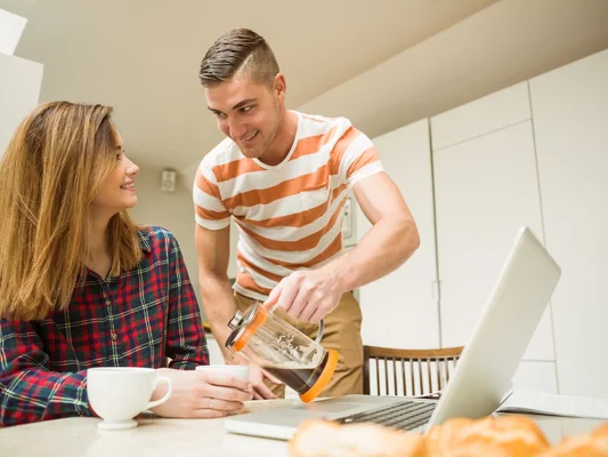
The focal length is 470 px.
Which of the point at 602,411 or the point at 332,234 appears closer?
the point at 602,411

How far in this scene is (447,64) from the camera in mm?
2310

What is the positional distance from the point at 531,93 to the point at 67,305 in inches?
78.6

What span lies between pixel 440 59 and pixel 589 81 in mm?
674

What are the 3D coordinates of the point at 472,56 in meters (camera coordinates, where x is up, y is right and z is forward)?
(0.81, 0.79, 2.23)

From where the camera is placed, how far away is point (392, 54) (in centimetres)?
239

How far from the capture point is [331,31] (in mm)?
2243

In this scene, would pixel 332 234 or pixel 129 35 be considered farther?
pixel 129 35

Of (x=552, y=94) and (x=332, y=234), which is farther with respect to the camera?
(x=552, y=94)

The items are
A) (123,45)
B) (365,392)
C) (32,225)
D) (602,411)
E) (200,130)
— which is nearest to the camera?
(602,411)

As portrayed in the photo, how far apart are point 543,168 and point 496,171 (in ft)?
0.71

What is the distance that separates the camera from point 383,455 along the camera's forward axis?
23cm

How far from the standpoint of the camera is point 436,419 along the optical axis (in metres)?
0.43

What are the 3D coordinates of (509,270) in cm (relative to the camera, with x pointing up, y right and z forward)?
(-4, 18, 42)

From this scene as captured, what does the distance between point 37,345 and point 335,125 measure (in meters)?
0.87

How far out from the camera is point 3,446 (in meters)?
0.47

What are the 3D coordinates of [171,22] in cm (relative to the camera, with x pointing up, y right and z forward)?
(95, -61, 219)

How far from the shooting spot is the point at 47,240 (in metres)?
0.86

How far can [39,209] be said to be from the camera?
34.8 inches

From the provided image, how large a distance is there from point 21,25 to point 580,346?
2.78 meters

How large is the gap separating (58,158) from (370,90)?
2.05 m

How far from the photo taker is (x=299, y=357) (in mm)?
701

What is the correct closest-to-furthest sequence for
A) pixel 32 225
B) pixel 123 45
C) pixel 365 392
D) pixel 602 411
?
pixel 602 411 → pixel 32 225 → pixel 365 392 → pixel 123 45
